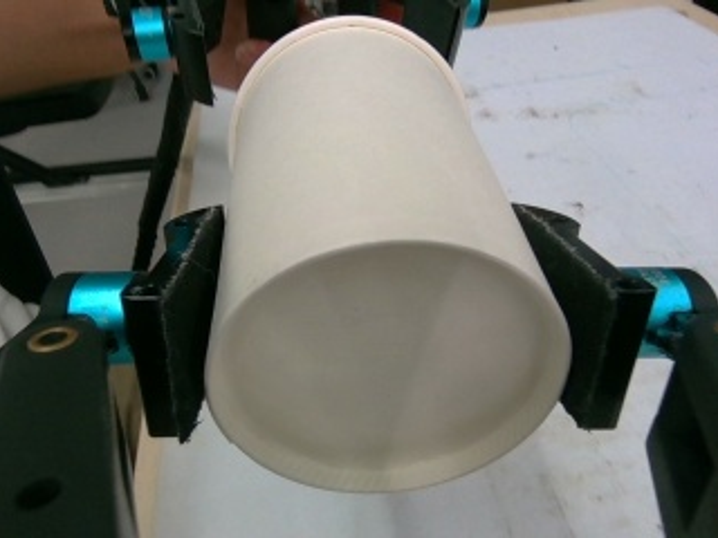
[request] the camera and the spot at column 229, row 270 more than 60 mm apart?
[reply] Yes.
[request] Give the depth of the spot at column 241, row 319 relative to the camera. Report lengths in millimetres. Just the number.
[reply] 72
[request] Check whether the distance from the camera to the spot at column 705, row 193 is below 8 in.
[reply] No.
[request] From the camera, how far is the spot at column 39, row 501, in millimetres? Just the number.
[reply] 46
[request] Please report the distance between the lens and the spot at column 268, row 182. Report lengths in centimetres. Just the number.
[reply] 8.5
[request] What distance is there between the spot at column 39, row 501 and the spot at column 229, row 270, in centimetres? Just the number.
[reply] 4.1
